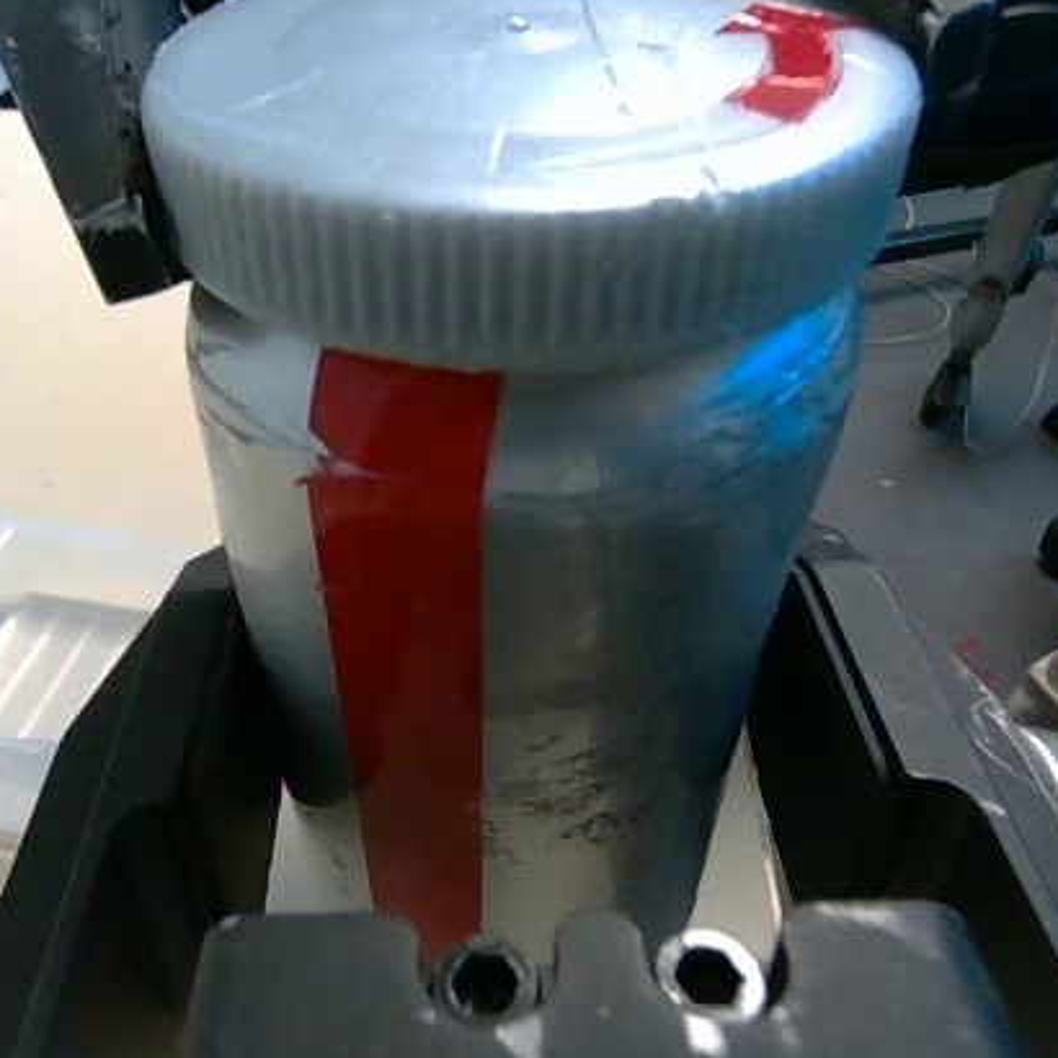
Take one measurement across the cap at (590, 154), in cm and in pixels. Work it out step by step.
Real size ≈ 5.2 cm
Opposite edges: (153, 154), (904, 154)
Size in the image = 904 − 153 = 751 px
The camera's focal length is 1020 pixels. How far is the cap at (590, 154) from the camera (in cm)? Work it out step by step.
Depth = focal length × real size / size in the image = 1020 × 5.2 / 751 = 7.1 cm
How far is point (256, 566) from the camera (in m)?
0.089
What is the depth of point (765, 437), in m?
0.074
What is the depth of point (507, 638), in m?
0.081
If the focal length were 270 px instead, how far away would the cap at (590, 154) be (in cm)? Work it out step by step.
Depth = focal length × real size / size in the image = 270 × 5.2 / 751 = 1.9 cm
